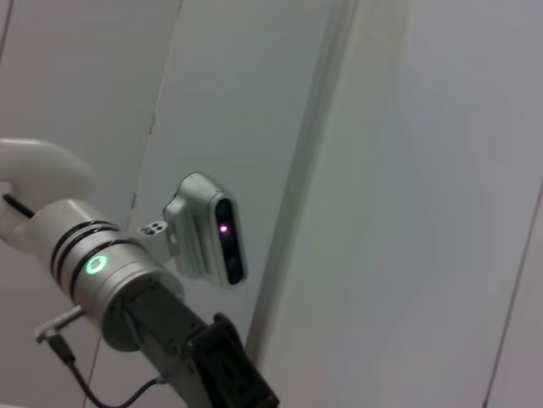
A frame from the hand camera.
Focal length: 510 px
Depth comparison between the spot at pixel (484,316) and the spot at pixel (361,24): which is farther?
spot at pixel (361,24)
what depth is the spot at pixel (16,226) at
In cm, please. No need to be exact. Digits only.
43
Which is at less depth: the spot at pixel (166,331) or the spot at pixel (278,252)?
spot at pixel (166,331)
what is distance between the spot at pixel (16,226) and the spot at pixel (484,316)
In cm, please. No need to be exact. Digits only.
45
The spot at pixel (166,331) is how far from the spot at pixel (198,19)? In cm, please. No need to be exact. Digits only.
112
